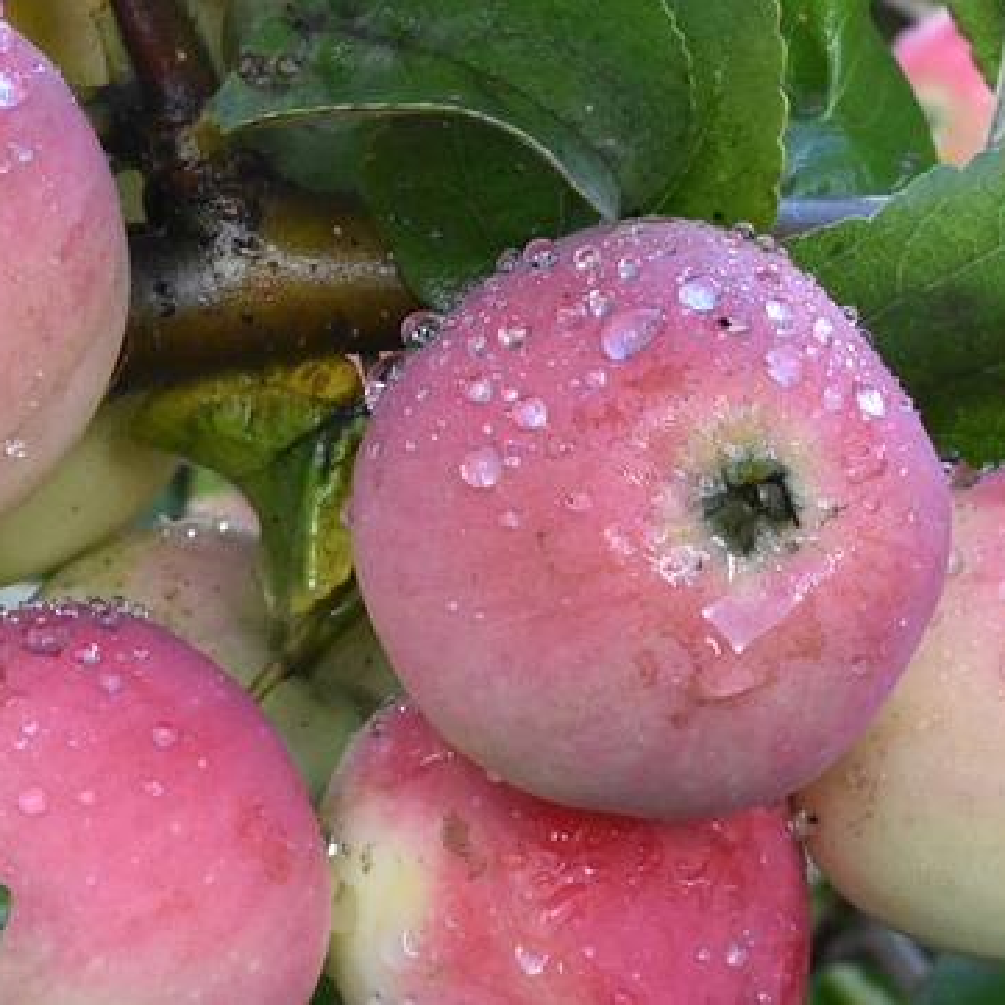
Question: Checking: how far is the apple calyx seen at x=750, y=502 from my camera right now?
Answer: 31.0 centimeters

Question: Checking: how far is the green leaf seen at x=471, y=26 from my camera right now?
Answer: 34.9 centimeters

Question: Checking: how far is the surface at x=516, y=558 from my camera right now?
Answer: 31.3 centimeters

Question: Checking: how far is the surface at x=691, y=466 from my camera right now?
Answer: 31.1 centimeters

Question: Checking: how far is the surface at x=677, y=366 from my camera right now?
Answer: 31.5 centimeters

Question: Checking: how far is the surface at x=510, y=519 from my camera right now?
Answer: 31.3 centimeters

